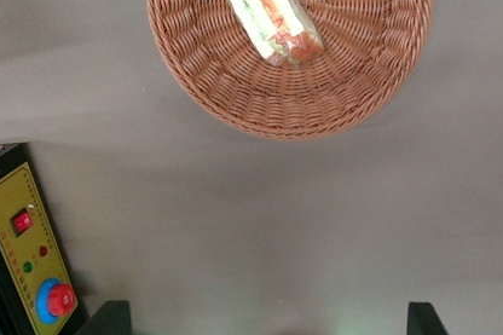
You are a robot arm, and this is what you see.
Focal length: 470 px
lateral offset of the reddish-brown wicker basket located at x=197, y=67 from the gripper fingers? Reply in plain English.
0.110 m to the left to line up with the reddish-brown wicker basket.

In the gripper's own frame, what's the up/down move from the current aim to the reddish-brown wicker basket? Reply in plain English.
Moving 0.093 m up aligns it.

Give the depth of the reddish-brown wicker basket relative to the camera. Reply in plain English.
About 0.528 m.

